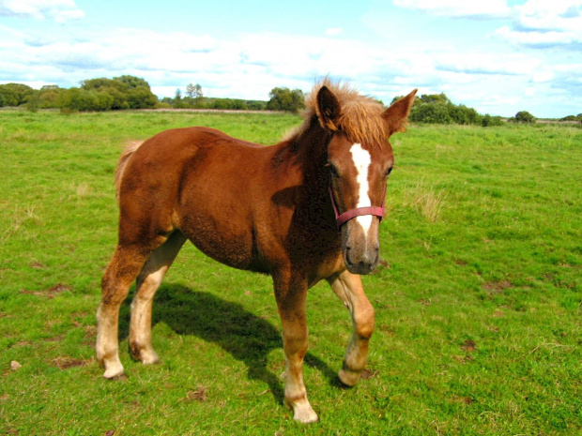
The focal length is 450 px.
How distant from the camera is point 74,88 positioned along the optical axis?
59781 millimetres

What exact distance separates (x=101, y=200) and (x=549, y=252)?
9848 millimetres

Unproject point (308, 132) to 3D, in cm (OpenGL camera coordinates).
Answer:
(14, 69, -363)

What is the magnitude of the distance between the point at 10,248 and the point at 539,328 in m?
8.36

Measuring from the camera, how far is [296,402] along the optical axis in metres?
3.84

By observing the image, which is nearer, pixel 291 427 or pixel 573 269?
pixel 291 427

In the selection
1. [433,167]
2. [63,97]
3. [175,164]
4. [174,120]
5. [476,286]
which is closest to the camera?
[175,164]

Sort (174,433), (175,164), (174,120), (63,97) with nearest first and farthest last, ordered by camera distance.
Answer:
(174,433), (175,164), (174,120), (63,97)

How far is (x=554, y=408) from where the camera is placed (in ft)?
12.9

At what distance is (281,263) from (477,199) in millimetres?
8812

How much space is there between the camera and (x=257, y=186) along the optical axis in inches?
150

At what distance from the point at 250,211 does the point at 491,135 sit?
84.3 ft

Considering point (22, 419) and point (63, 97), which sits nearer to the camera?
point (22, 419)

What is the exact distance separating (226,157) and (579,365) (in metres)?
4.18

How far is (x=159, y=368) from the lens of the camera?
182 inches

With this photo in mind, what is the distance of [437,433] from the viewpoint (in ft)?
12.0

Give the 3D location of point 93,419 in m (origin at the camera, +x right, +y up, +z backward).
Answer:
(-1.61, -1.65, -3.65)

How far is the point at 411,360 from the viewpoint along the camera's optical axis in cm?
481

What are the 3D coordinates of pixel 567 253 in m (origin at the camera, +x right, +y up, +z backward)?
(4.96, -0.64, -8.02)

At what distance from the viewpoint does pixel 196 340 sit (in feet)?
17.2

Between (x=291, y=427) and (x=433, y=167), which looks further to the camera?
(x=433, y=167)

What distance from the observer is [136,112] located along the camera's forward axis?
53969 mm

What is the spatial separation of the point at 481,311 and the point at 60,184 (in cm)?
1104
